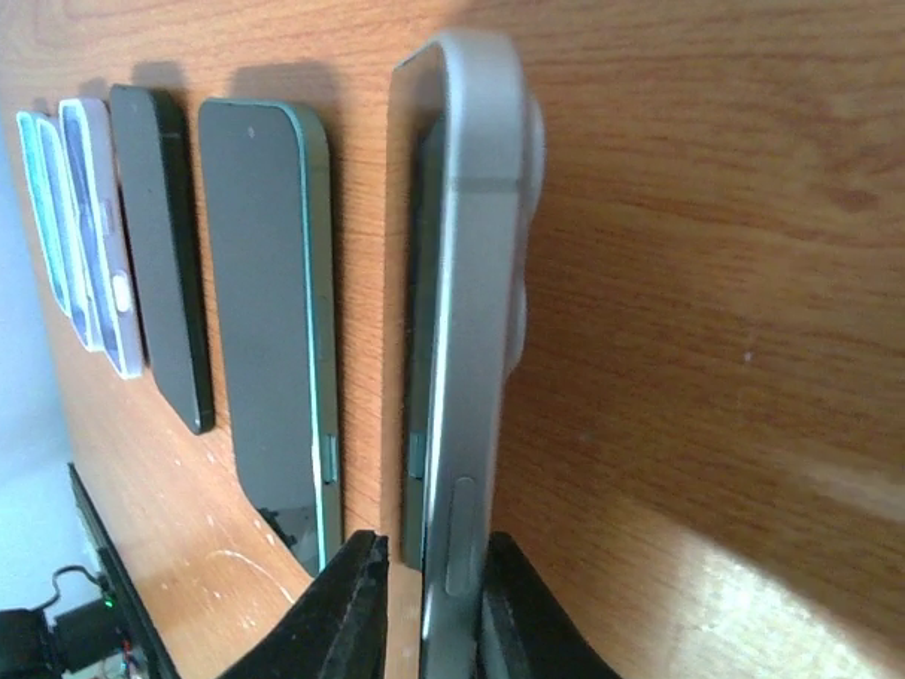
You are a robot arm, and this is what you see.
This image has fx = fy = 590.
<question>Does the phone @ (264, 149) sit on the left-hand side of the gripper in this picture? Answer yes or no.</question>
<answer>Yes</answer>
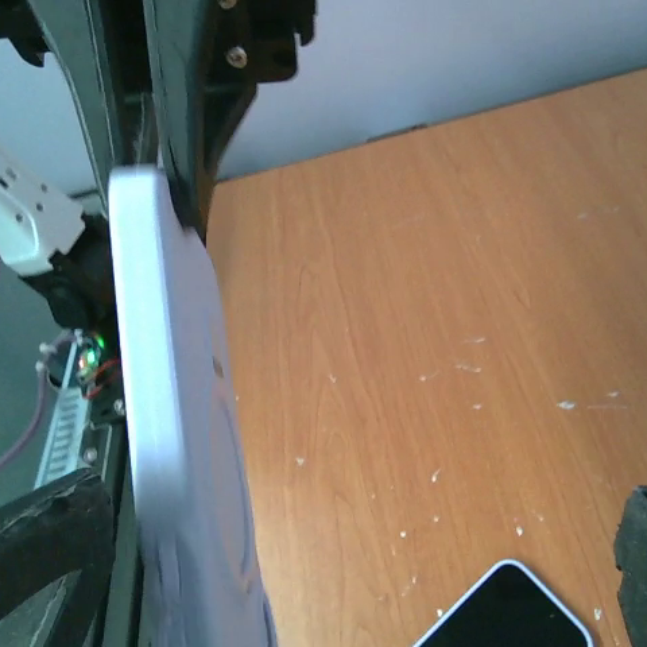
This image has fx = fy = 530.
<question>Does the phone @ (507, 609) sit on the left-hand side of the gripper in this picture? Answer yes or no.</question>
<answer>No</answer>
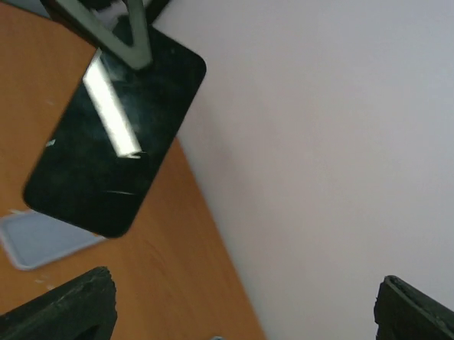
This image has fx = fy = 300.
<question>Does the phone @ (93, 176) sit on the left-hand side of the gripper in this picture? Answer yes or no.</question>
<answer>Yes</answer>
